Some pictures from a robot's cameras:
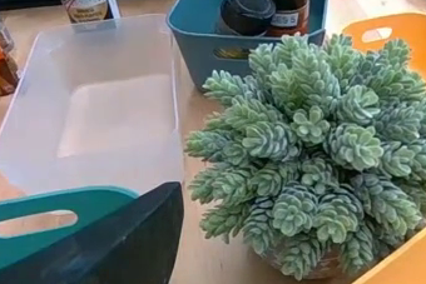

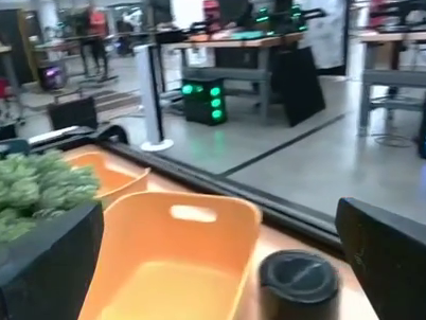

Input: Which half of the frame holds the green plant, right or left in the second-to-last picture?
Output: right
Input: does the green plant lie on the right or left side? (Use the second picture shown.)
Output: left
